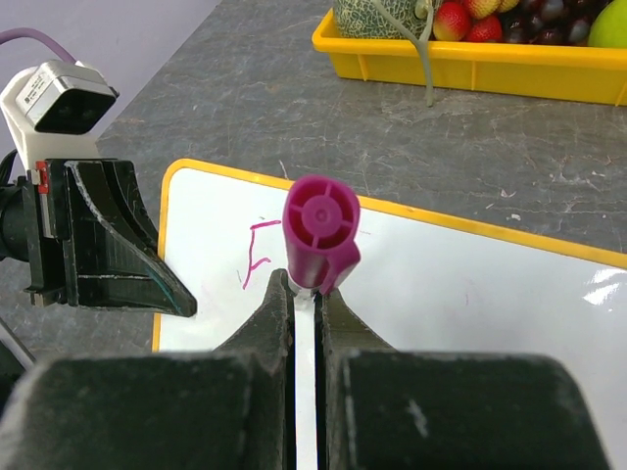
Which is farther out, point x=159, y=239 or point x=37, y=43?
Point x=37, y=43
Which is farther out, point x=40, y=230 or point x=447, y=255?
Point x=40, y=230
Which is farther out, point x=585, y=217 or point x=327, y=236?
Point x=585, y=217
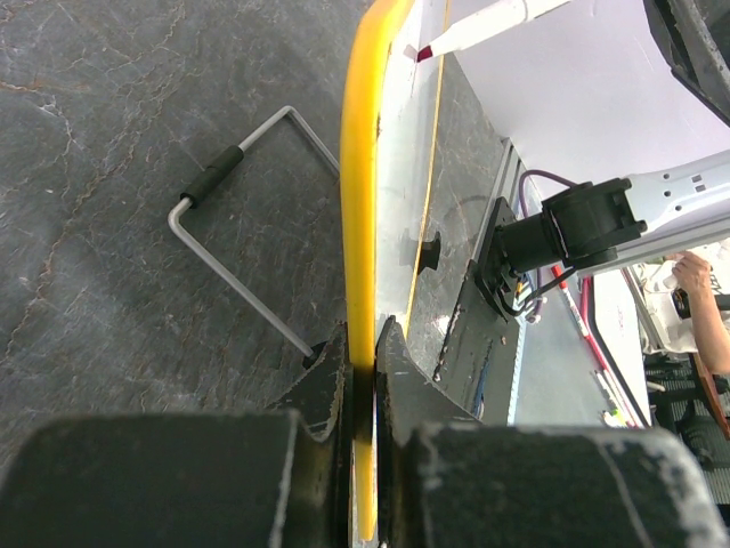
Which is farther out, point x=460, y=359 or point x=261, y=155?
Point x=460, y=359
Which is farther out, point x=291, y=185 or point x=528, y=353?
Point x=528, y=353
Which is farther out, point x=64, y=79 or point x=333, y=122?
Point x=333, y=122
